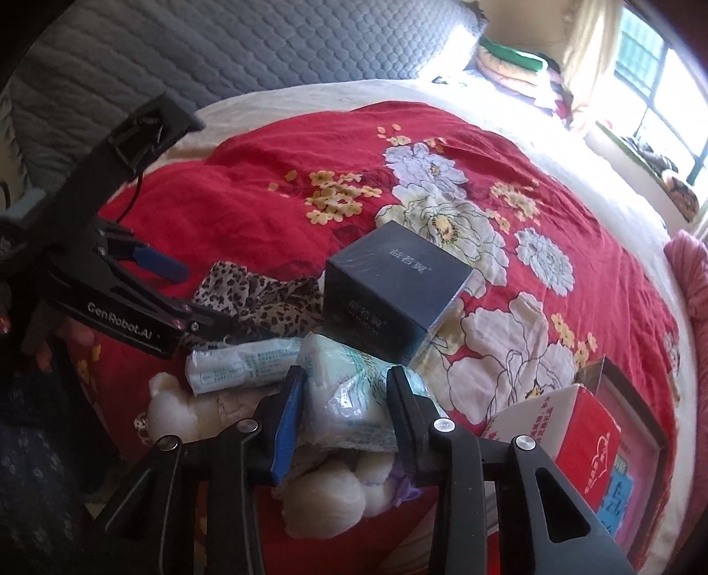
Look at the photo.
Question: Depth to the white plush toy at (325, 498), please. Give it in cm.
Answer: 9.8

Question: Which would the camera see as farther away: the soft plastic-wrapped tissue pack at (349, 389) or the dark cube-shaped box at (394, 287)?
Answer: dark cube-shaped box

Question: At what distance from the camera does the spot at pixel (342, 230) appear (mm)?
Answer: 262

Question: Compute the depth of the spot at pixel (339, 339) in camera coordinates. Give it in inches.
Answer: 7.7

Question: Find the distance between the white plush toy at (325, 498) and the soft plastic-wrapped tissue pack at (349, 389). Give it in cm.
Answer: 5.3

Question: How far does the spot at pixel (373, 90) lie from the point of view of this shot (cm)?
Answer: 57.6

